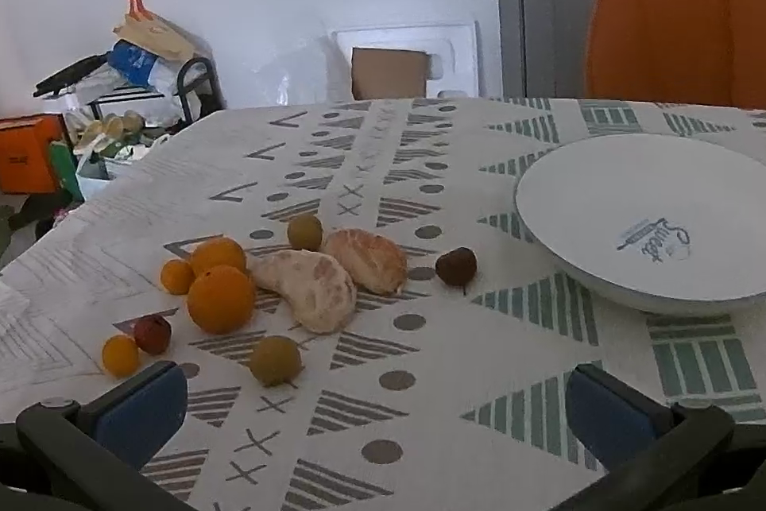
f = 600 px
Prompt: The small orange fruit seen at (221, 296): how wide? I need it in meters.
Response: 0.043 meters

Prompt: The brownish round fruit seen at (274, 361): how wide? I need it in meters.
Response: 0.029 meters

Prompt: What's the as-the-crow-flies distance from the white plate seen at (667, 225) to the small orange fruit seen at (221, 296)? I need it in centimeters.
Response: 30.1 centimeters

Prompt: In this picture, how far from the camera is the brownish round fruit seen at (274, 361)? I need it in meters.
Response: 0.307 meters

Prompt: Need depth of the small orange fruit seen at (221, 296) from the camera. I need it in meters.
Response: 0.345 meters

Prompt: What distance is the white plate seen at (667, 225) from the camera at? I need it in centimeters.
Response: 38.0 centimeters

